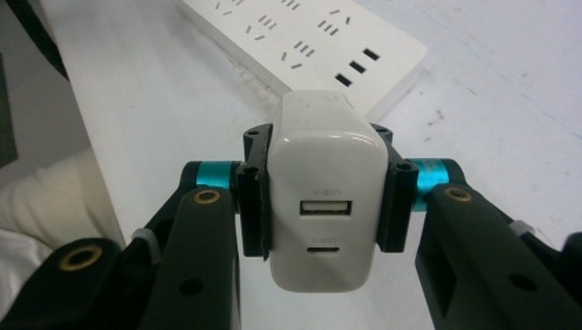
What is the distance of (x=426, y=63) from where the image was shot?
23.2cm

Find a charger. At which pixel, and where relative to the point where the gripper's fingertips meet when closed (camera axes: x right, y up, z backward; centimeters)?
[323, 186], offset (0.0, 0.1, 3.2)

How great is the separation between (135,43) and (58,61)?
109mm

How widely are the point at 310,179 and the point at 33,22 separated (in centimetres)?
40.7

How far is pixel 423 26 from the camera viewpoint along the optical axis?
0.804 ft

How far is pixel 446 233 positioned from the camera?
0.07 m

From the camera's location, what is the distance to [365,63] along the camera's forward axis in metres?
0.21

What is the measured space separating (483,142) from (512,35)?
9.7 centimetres

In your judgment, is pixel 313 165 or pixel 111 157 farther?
pixel 111 157

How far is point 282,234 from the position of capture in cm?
8.9

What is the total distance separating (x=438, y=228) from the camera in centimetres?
7.0

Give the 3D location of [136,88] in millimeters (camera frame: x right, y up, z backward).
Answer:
(-141, 69, -271)

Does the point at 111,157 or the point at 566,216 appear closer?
the point at 566,216

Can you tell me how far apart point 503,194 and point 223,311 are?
206mm

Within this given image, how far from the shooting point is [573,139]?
0.20 m

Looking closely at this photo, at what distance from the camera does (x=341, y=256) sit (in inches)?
3.69

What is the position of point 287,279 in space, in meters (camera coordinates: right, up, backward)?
(-0.001, -0.038, -0.097)

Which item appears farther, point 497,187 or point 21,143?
point 21,143
